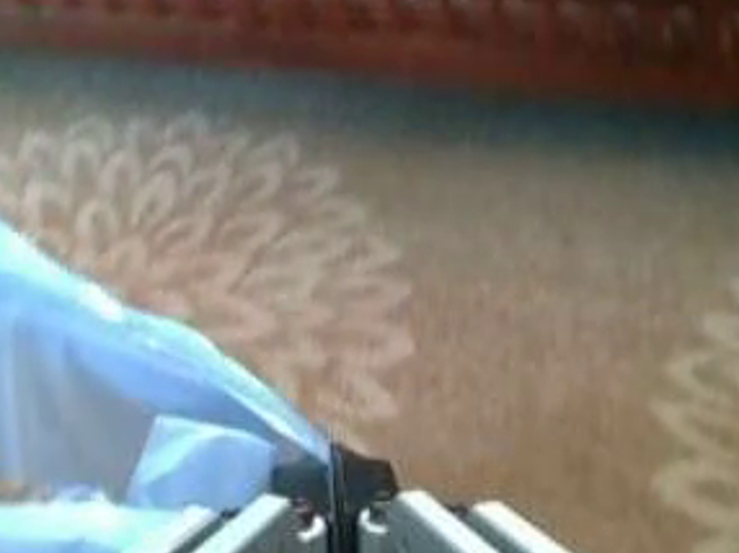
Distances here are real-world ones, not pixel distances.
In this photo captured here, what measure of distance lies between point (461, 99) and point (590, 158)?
0.435 ft

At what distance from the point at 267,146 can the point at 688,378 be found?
37.5 centimetres

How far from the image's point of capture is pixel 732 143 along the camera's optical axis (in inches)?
30.77

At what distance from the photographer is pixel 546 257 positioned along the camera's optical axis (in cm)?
66.6

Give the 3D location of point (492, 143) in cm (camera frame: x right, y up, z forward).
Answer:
(10.8, 9.1, 76.9)

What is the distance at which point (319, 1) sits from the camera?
65.1 cm

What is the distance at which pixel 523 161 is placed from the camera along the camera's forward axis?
0.75 meters

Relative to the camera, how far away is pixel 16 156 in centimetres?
73.3

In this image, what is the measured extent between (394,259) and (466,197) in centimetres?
9.5

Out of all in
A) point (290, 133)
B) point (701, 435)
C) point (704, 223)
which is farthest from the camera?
point (290, 133)

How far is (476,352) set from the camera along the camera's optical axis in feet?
1.94

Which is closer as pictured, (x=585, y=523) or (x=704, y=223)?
(x=585, y=523)

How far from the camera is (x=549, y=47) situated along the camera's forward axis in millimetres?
650

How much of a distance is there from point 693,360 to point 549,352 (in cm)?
9.5

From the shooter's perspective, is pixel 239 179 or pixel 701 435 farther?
pixel 239 179

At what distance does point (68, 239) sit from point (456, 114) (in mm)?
365

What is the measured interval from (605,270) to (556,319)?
67 mm

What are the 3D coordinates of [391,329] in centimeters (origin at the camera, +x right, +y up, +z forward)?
(1.4, -2.7, 60.4)

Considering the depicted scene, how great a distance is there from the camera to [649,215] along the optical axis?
0.70 m

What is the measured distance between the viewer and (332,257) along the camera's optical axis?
2.149 feet

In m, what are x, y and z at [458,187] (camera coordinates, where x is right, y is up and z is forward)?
(0.073, 0.057, 0.722)

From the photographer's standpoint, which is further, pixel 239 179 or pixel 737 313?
pixel 239 179

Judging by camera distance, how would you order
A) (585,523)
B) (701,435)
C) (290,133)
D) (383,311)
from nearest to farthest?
(585,523), (701,435), (383,311), (290,133)
